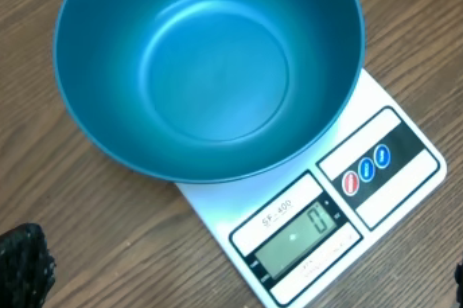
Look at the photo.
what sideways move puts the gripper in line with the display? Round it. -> Just about 0.03 m to the right.
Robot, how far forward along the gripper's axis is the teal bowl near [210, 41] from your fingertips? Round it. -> Still 0.22 m.
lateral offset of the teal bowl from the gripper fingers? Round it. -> Estimate: 0.04 m to the left.
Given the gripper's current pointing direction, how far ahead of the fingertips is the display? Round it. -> Roughly 0.14 m.
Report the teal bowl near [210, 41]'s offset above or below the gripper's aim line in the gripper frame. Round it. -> Shift 0.03 m down.
